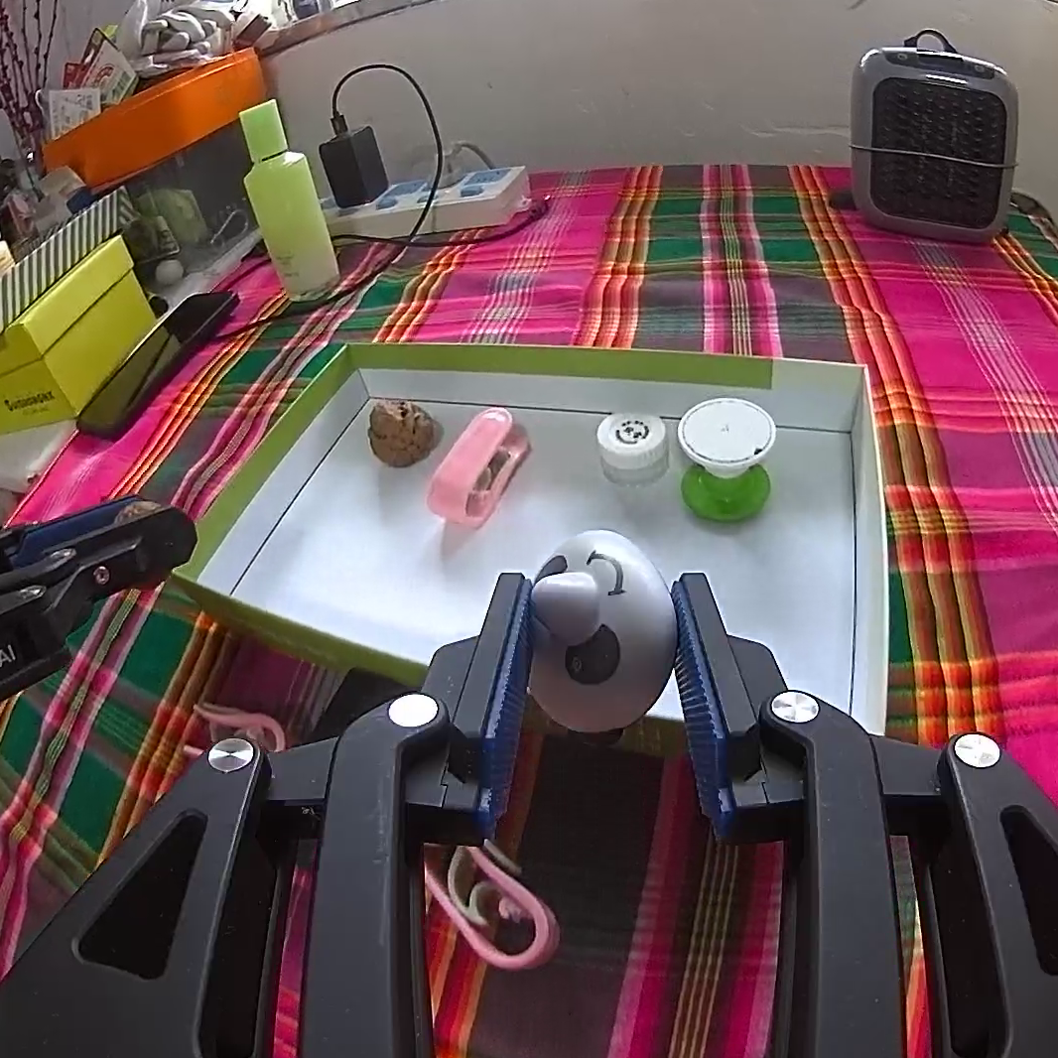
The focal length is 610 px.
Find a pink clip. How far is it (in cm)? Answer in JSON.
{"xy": [475, 469], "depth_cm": 22.4}
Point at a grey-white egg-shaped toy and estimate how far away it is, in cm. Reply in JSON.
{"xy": [601, 604], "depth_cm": 11.3}
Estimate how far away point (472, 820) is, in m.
0.066
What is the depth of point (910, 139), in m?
0.325
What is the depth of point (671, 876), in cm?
13.3
